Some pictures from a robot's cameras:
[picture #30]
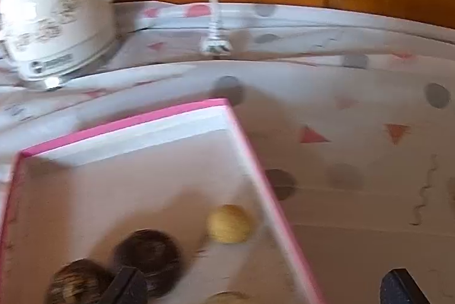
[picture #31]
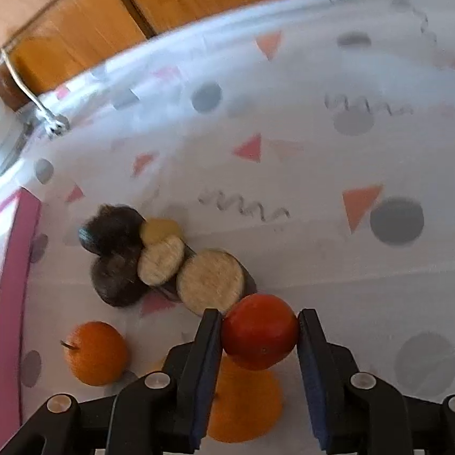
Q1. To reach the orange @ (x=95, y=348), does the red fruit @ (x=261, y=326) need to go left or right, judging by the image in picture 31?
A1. Left.

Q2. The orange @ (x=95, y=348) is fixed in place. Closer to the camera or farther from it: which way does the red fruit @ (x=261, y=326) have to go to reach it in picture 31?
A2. Farther.

